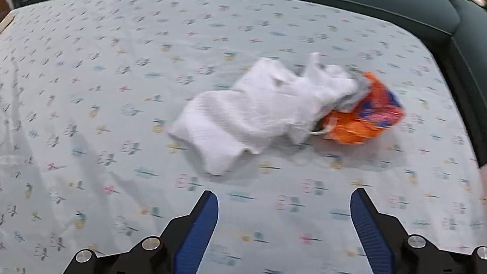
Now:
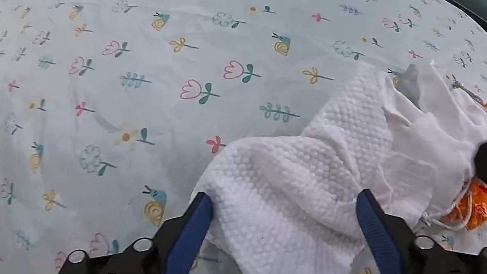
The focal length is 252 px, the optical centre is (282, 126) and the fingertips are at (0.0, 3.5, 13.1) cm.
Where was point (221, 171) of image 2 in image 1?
[190, 106]
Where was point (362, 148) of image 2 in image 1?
[258, 94]
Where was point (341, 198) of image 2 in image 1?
[245, 116]
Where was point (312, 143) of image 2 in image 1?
[232, 92]
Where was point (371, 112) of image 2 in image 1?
[264, 77]
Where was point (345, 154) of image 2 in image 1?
[249, 97]
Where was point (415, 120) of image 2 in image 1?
[295, 81]
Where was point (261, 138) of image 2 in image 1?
[208, 91]
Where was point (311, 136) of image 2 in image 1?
[232, 90]
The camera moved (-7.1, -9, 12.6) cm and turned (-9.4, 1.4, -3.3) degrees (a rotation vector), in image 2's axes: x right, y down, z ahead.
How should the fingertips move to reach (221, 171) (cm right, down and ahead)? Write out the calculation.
Same point in image 1: (190, 106)
Lens distortion: small
With the camera's turn undone = (190, 106) rotated by (9.4, -1.4, 3.3) degrees = (183, 57)
Parallax in y = 57 - 171 = -114 px
Pixels from centre = 57 - 126 = -69 px
Depth = (focal length * move down - pixels from centre * move ahead) / parallax = (252 * (-9) - (-69) * 12.6) / (-114) = (-2268 - (-869.4)) / (-114) = -1398.6 / (-114) = 12.3 cm
Right of the camera = (x - centre x) * depth / focal length = (221 - 282) * 12.3 / 252 = -3.0 cm
Down from the camera = (y - centre y) * depth / focal length = (171 - 126) * 12.3 / 252 = 2.2 cm
From the fingertips = (right, down, depth) - fingertips = (-3.0, 2.2, 12.3) - (0.0, 3.5, 13.1) = (-3.0, -1.3, -0.8) cm
Between the fingers? maybe
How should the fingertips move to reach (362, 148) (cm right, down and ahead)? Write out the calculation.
Same point in image 1: (258, 94)
Lens distortion: small
With the camera's turn undone = (258, 94) rotated by (9.4, -1.4, 3.3) degrees = (254, 49)
Parallax in x = 254 - 362 = -108 px
Pixels from centre = 254 - 282 = -28 px
Depth = (focal length * move right - pixels from centre * move ahead) / parallax = (252 * (-7.1) - (-28) * 12.6) / (-108) = (-1789.2 - (-352.8)) / (-108) = -1436.4 / (-108) = 13.3 cm
Right of the camera ≈ 4.4 cm
Down from the camera ≈ 1.2 cm
From the fingertips = (right, down, depth) - fingertips = (4.4, 1.2, 13.3) - (0.0, 3.5, 13.1) = (4.4, -2.3, 0.2) cm
Between the fingers? no
